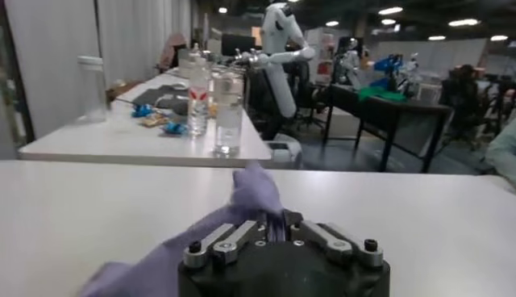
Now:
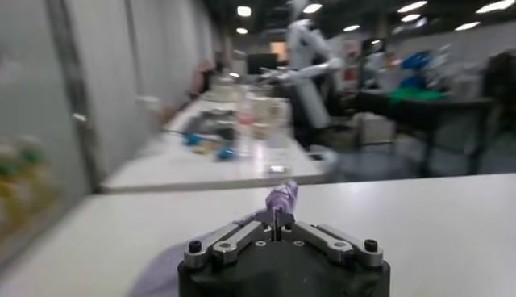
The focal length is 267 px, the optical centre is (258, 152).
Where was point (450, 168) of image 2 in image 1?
[405, 168]
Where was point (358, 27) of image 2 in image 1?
[338, 23]
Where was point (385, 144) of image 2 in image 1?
[349, 140]
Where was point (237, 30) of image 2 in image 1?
[219, 9]
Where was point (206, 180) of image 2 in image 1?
[145, 154]
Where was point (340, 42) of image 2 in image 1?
[319, 35]
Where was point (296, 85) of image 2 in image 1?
[266, 70]
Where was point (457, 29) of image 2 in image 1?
[428, 39]
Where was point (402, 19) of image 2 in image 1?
[381, 22]
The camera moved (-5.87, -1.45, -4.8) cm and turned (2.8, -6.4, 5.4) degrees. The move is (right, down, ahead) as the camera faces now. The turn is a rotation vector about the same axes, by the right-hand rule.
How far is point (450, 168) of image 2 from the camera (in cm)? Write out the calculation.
Match in image 1: (405, 168)
Lens distortion: small
Without the rotation = (405, 168) rotated by (-2.8, 6.4, -5.4) degrees = (449, 166)
Disparity in y = 166 - 168 = -2 px, too small to triangulate
Depth ≈ 277.7 cm
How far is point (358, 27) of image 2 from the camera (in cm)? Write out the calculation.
Match in image 1: (338, 23)
Lens distortion: small
Without the rotation = (338, 23) rotated by (-2.8, 6.4, -5.4) degrees = (357, 26)
Disparity in x = 357 - 358 = -1 px, too small to triangulate
Depth ≈ 673.0 cm
